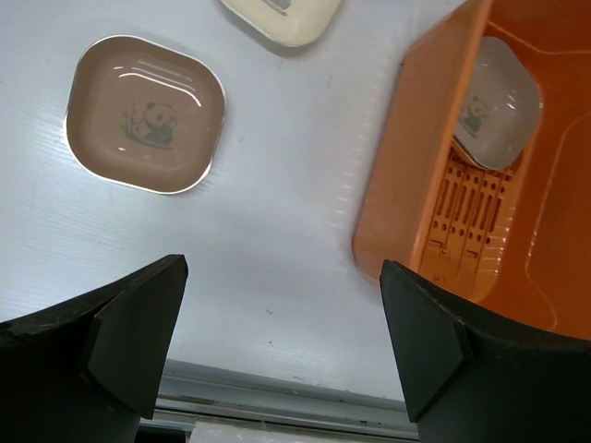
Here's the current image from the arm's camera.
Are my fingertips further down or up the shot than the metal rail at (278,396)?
up

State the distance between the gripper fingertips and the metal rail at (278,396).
15.2 inches

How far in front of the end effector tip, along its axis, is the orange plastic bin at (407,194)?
6.5 inches

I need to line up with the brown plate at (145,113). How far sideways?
left: 6.2 inches

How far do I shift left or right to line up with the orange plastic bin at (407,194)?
right: 4.5 inches

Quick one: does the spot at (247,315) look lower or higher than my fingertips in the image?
lower

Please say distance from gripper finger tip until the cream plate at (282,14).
14.9 inches

